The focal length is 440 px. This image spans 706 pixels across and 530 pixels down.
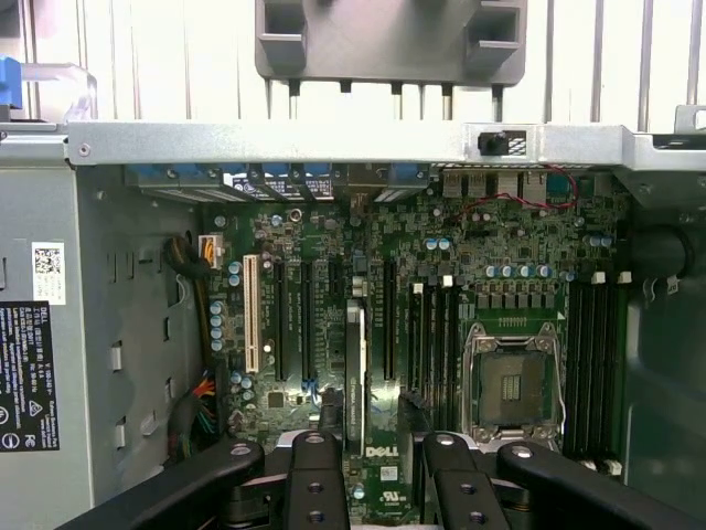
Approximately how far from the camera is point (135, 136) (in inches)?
6.66

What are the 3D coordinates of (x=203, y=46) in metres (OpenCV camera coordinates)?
(-0.114, -0.171, 0.330)

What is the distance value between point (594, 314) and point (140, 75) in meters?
0.394

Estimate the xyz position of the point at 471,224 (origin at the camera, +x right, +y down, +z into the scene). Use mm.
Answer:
(90, -34, 326)

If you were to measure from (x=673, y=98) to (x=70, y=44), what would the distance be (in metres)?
0.475

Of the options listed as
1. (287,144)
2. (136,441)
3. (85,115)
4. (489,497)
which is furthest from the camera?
(136,441)

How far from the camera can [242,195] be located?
0.890 feet

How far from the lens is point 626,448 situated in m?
0.337

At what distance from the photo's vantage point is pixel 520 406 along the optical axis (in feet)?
1.104

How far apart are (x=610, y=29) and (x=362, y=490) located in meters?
0.413

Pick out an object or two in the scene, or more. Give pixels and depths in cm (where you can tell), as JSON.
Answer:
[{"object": "motherboard", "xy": [287, 243], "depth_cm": 32.4}, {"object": "empty CPU socket", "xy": [513, 381], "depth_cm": 33.6}, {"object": "gpu", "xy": [355, 375]}]

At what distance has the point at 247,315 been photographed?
31.3 cm

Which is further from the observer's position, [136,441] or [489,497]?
[136,441]

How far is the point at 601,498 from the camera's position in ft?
0.269

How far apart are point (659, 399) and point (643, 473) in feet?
0.204

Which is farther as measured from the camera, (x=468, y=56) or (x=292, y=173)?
(x=468, y=56)

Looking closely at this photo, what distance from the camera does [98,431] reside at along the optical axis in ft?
0.627

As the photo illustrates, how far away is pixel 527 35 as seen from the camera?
1.105 feet
